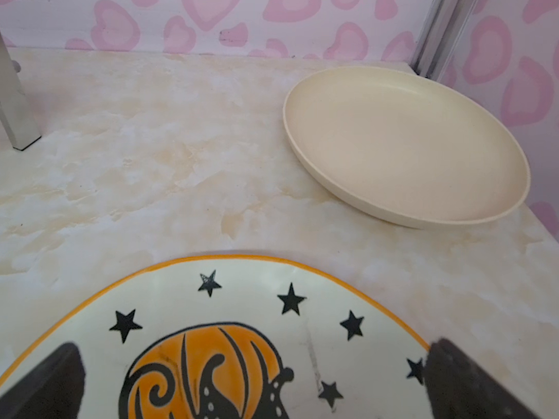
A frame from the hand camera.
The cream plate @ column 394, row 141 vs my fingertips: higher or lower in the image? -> In the image, the cream plate @ column 394, row 141 appears higher than the fingertips.
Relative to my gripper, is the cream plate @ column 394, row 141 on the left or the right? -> I'd say right.
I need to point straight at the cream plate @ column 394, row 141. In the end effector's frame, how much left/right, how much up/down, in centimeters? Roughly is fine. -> It's 14 centimeters right and 4 centimeters down in the gripper's frame.
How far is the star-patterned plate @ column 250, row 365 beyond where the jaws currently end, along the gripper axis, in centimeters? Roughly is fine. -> 5 centimeters from the fingertips.
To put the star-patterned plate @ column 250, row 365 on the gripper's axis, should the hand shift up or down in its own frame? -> Go down.
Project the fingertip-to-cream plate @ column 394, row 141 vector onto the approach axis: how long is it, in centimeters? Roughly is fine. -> 23 centimeters forward.
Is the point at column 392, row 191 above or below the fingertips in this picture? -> In the picture, the point at column 392, row 191 is above the fingertips.
